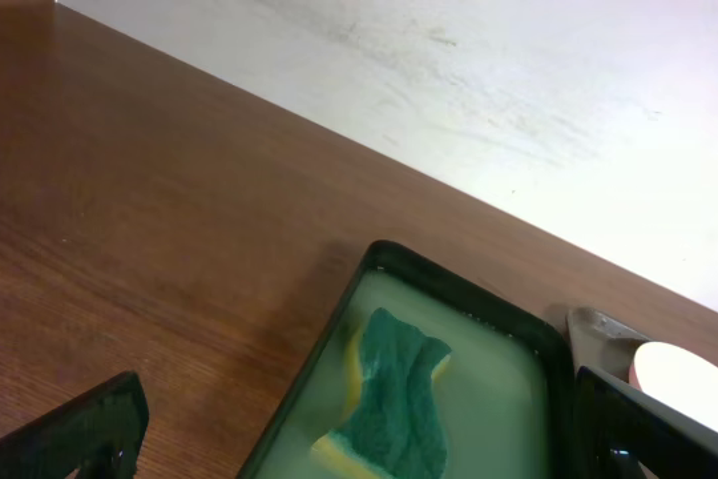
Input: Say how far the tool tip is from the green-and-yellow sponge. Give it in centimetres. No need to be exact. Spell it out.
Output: seventeen centimetres
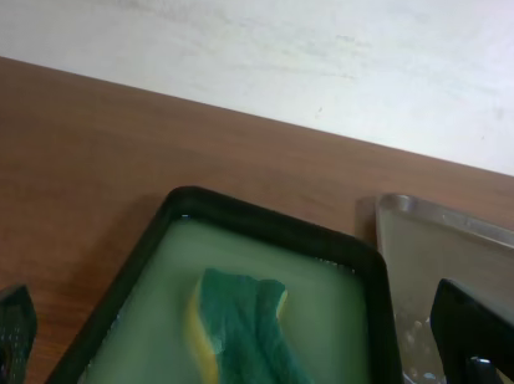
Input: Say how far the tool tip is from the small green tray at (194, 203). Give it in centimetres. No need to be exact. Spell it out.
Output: twenty-seven centimetres
